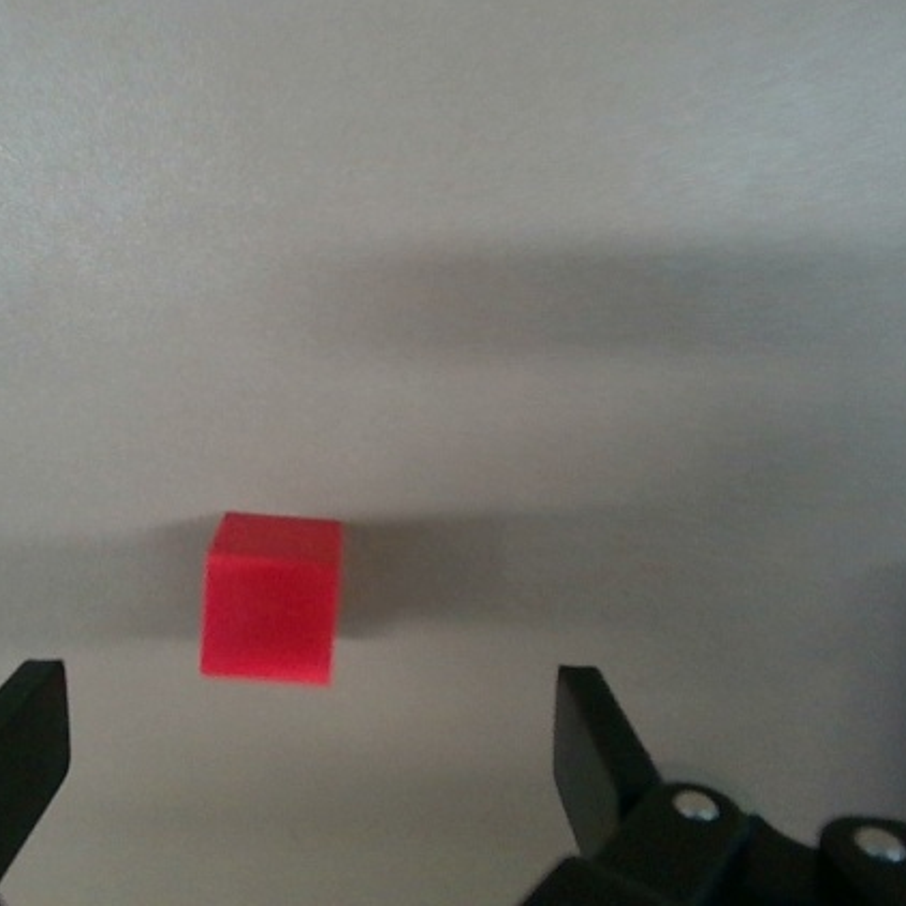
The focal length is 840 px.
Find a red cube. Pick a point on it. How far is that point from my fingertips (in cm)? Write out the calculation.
Where the fingertips would meet: pixel (306, 714), depth: about 16.4 cm
Red cube: pixel (271, 602), depth: about 19.5 cm
Ahead = object depth - fingertip depth = 19.5 - 16.4 = 3.1 cm
Right of the fingertips: about -1.0 cm
Down from the fingertips: about -1.5 cm
Distance = sqrt(ahead^2 + right^2 + down^2) = sqrt(3.1^2 + (-1.0)^2 + (-1.5)^2) = 3.6 cm
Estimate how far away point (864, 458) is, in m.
0.231
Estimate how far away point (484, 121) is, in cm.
21.8
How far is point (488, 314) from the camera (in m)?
0.227
